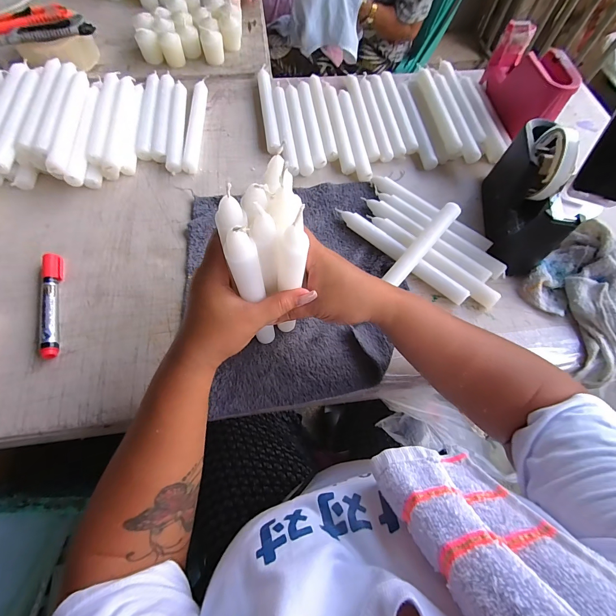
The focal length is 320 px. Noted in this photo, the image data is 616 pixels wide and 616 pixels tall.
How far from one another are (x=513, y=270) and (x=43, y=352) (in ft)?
1.901

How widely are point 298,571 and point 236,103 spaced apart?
65.7 cm

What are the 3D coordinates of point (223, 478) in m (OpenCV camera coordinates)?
(-0.119, 0.240, 0.453)

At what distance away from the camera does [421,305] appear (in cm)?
29.4

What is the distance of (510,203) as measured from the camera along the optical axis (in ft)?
1.415

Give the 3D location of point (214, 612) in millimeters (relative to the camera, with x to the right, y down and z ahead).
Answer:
(-64, 208, 219)

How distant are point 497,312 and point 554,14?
1940mm

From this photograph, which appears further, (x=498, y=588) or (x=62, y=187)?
(x=62, y=187)

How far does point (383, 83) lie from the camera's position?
587 mm

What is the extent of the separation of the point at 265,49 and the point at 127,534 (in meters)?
0.795

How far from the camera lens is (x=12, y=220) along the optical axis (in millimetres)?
443

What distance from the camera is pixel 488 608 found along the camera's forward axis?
149 mm

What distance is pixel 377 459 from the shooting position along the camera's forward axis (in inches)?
10.31

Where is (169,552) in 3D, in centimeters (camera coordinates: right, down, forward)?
(-11.2, 19.9, 26.1)

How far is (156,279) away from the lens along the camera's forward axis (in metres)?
0.415

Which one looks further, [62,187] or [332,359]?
[62,187]

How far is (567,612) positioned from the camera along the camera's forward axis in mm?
137

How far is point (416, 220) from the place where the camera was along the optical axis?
443mm

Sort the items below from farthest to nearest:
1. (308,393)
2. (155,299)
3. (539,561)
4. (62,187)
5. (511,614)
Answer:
(62,187)
(155,299)
(308,393)
(539,561)
(511,614)

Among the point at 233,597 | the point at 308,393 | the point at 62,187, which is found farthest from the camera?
the point at 62,187

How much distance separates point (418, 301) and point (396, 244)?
0.159 metres

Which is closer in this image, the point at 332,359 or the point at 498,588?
the point at 498,588

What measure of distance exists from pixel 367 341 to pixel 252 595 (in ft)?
0.824
